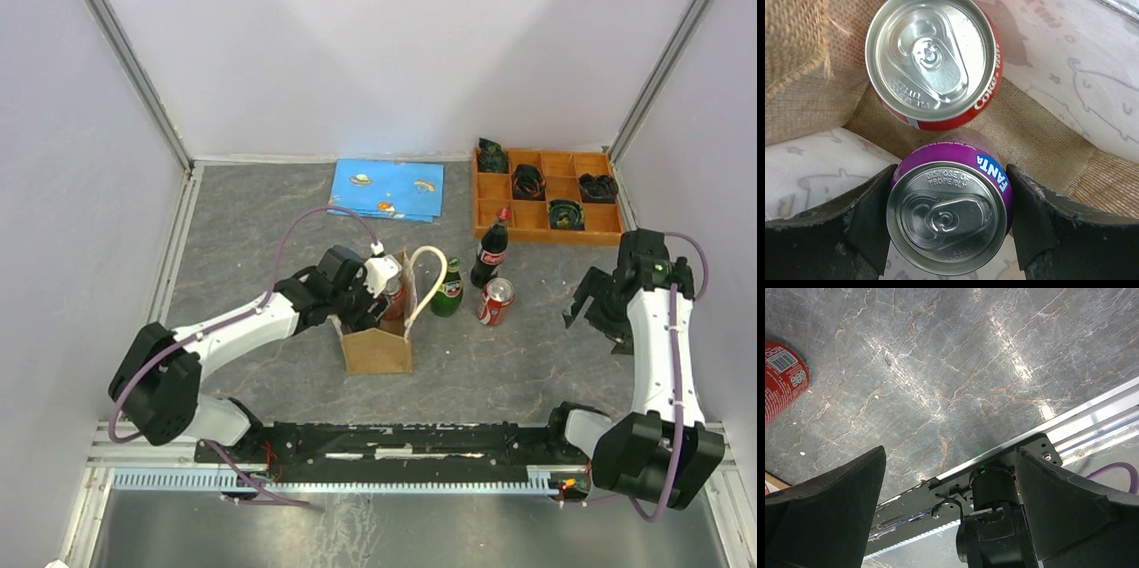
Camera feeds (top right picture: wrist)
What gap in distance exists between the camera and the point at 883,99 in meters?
0.096

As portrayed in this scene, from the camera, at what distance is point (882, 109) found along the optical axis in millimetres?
210

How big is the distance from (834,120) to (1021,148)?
15.7cm

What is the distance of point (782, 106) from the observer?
9.1 centimetres

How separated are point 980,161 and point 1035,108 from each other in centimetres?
13.0

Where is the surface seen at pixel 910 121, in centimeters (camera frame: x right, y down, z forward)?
(-2.0, -0.8, 10.3)

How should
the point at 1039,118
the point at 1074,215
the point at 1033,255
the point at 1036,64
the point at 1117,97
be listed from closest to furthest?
the point at 1074,215
the point at 1033,255
the point at 1117,97
the point at 1036,64
the point at 1039,118

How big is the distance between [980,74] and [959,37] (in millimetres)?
17

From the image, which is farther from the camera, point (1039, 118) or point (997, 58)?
point (1039, 118)

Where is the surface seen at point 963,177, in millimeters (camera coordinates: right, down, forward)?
(3, 16, 94)

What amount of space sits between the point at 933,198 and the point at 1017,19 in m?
0.100

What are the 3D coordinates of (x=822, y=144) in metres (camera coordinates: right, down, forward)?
(-0.083, 0.003, 0.141)

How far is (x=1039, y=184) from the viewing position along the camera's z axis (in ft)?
0.354

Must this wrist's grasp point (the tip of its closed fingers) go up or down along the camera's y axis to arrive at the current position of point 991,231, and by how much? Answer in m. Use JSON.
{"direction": "down", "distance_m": 0.020}

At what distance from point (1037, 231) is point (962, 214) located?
0.030 metres

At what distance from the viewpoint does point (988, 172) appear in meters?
0.096

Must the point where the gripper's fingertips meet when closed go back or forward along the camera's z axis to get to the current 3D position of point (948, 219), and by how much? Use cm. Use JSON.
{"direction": "back", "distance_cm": 5.4}

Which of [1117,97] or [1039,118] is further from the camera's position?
[1039,118]

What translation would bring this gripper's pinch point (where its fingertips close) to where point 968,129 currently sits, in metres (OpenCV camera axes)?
(0.013, -0.028, 0.051)

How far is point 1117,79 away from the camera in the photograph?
0.358 ft

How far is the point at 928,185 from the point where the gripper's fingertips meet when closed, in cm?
5.5

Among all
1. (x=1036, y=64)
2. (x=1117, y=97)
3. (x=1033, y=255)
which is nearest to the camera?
(x=1033, y=255)

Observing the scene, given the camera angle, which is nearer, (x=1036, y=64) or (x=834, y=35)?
(x=834, y=35)

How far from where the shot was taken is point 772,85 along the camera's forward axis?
77 millimetres

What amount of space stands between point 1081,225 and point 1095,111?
0.379 ft

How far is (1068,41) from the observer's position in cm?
11.1

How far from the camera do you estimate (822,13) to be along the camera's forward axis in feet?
0.244
